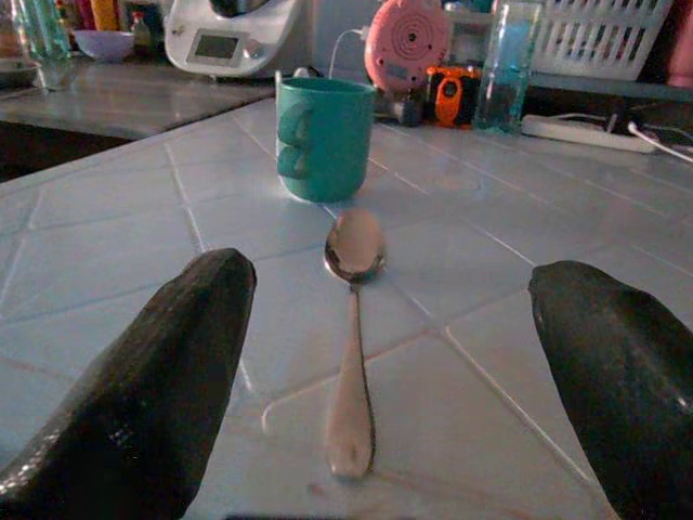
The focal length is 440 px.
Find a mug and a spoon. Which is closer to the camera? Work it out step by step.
Mug: at (323, 114), depth ≈ 31.7 cm
Spoon: at (354, 246), depth ≈ 27.9 cm
Comparison: 27.9 < 31.7
Closer: spoon
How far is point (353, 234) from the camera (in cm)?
28.6
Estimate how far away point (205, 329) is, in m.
0.073
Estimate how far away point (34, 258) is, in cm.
26.0
